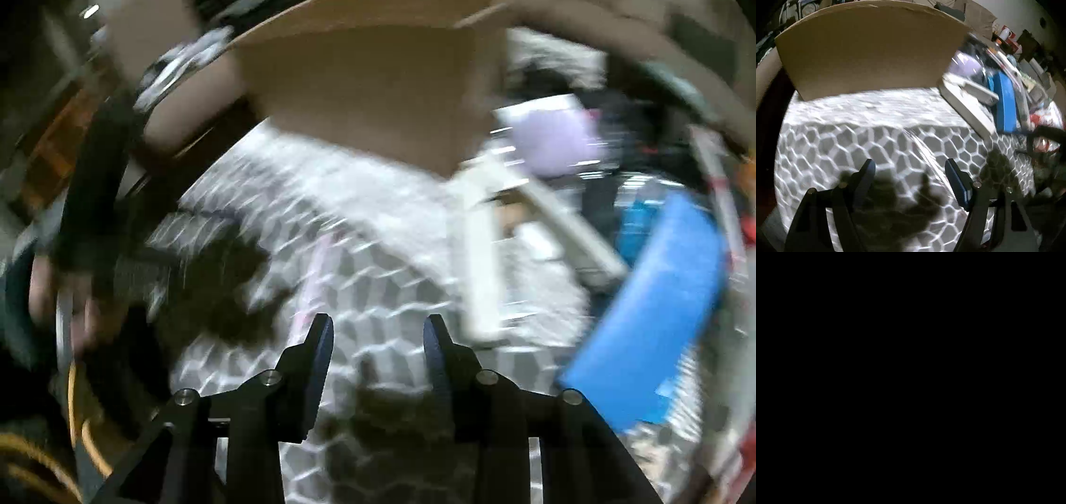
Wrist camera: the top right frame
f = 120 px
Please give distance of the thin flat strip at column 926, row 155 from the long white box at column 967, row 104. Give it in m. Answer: 0.125 m
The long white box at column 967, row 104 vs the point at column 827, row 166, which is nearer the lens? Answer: the point at column 827, row 166
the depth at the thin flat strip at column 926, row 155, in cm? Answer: 17.6 cm
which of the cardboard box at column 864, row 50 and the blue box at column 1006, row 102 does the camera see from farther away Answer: the blue box
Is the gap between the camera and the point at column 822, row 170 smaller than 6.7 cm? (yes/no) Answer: no
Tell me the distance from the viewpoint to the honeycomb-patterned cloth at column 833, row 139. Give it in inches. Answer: 5.9 in
